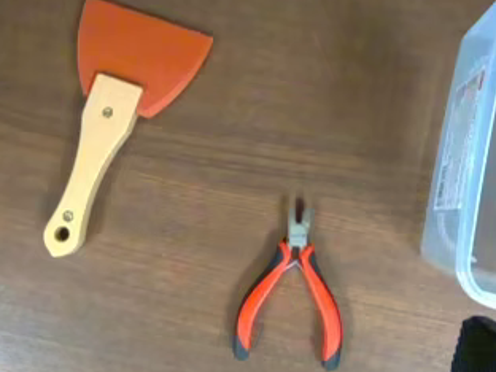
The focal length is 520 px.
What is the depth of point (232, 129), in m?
0.36
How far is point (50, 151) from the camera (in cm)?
37.5
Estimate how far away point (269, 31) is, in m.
0.37
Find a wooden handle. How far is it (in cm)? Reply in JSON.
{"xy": [112, 102], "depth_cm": 35.7}
